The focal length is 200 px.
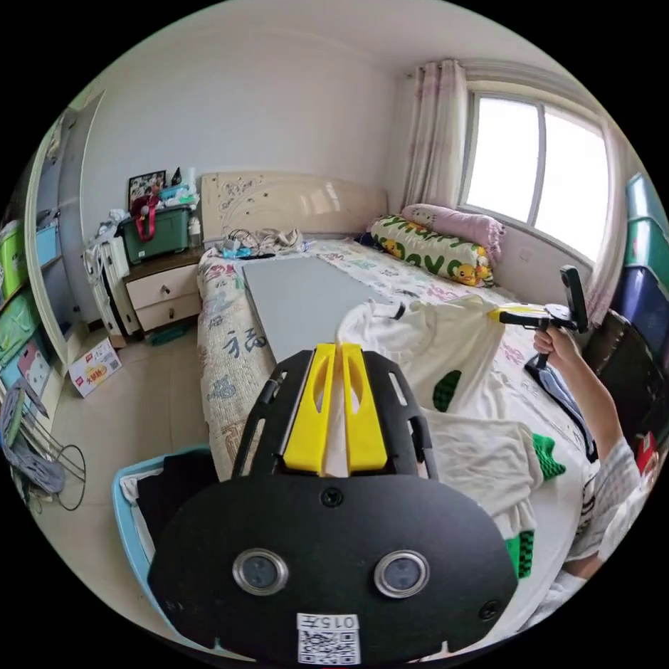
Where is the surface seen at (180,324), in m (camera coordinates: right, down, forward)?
(-1.744, -0.119, 1.867)

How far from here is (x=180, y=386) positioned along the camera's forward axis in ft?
4.54

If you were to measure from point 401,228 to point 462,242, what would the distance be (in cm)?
82.8

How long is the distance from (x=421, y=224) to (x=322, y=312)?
2.21 meters

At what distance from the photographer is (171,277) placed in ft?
5.06

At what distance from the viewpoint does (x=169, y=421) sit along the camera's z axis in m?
1.10

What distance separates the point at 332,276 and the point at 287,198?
1.87 metres

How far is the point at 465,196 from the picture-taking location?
2.35m

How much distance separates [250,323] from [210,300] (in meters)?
0.44

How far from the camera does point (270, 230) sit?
7.206 feet

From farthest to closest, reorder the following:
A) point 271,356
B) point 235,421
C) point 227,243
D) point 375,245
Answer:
point 375,245
point 227,243
point 271,356
point 235,421

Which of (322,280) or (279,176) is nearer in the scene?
(322,280)

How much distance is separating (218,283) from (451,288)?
6.504 feet

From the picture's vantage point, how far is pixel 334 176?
263.0 cm

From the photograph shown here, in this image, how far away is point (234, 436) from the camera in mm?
487

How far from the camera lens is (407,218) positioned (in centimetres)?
243.1

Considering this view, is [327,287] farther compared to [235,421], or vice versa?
[327,287]

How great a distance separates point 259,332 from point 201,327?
35.1 cm

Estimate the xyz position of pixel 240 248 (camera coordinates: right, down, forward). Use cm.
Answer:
(-98.6, -90.6, 186.6)

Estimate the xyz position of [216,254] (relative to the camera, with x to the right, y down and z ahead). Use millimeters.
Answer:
(-1241, -843, 1787)

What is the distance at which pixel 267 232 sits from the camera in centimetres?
215.6

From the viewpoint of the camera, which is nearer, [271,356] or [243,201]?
[271,356]

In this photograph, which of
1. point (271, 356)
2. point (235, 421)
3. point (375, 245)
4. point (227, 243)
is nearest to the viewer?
point (235, 421)
